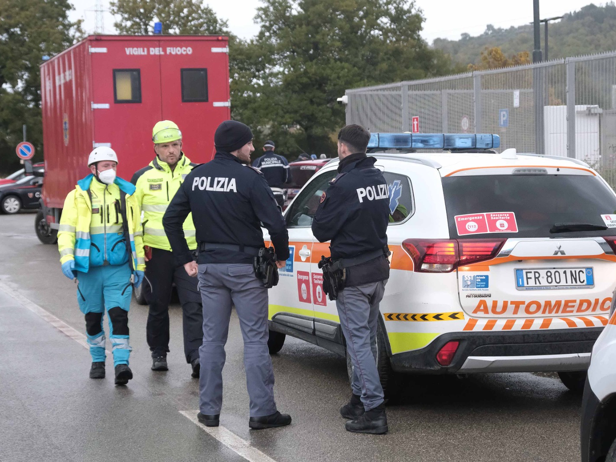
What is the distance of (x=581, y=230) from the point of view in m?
5.45

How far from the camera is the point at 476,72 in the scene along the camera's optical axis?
47.1ft

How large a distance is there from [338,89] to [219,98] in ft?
149

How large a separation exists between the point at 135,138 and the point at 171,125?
6.19 metres

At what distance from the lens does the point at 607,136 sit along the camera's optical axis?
38.1 feet

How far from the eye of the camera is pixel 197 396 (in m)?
6.29

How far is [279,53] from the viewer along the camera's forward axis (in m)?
61.0

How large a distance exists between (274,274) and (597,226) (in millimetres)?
2044

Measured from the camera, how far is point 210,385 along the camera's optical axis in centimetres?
552

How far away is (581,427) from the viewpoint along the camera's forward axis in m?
3.43

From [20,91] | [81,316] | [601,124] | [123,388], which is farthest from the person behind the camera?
[20,91]

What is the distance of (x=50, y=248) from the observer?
1821 centimetres

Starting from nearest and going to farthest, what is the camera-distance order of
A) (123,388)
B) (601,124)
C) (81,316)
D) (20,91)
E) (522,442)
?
(522,442), (123,388), (81,316), (601,124), (20,91)

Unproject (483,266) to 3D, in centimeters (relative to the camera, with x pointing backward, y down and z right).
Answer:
(-525, 21, 105)

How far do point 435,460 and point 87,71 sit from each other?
9.74 metres

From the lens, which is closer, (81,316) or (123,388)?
(123,388)

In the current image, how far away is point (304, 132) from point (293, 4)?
9408mm

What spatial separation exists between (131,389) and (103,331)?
25.4 inches

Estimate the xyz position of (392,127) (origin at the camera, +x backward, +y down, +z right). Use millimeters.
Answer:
(-17225, -2036, 1649)

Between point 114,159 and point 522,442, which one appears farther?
point 114,159

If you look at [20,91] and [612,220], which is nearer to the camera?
[612,220]

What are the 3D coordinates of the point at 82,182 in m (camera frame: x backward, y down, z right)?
(-6.80, -0.37, -1.75)

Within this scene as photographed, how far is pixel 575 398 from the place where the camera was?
20.4ft
